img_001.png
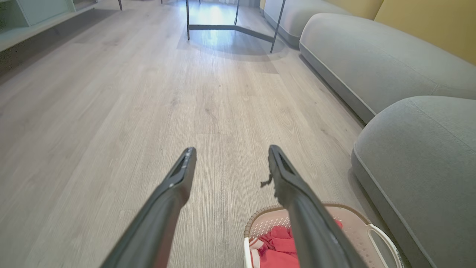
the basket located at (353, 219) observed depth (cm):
41.9
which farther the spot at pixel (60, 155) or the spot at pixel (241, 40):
spot at pixel (241, 40)
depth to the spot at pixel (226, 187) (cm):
59.2
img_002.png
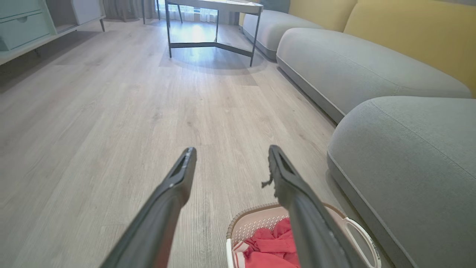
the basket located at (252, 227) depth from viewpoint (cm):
44.9
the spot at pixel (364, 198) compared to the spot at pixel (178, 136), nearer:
spot at pixel (364, 198)
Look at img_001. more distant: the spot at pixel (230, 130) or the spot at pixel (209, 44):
spot at pixel (209, 44)
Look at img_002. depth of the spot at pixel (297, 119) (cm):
102.4
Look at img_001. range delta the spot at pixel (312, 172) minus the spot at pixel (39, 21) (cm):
-33.3
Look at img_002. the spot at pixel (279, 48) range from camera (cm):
162.9
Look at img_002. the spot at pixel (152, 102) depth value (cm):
101.7
